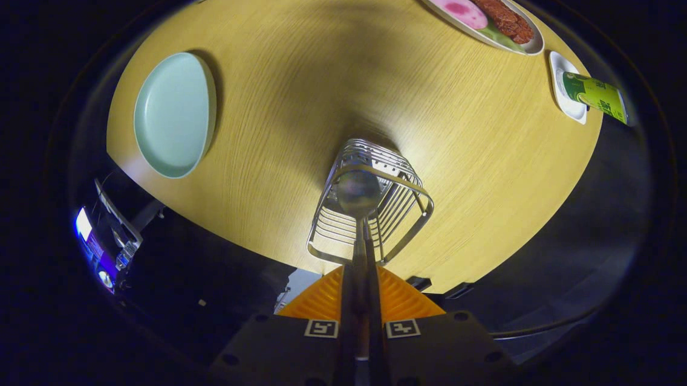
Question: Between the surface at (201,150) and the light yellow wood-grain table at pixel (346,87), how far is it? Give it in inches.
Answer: approx 7.4in

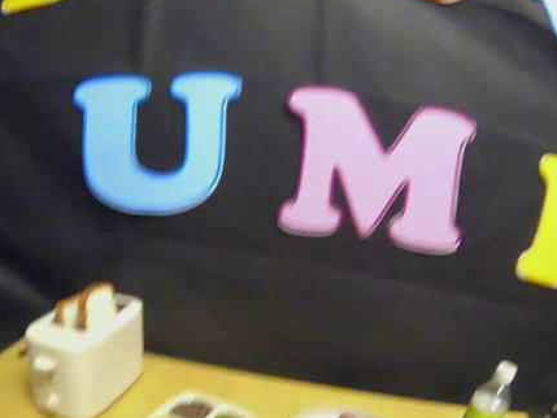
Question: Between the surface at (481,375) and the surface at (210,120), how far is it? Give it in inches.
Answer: approx 32.0in

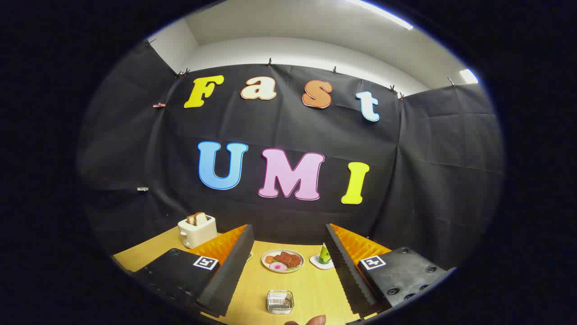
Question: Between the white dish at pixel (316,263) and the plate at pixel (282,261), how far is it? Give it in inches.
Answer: approx 6.1in

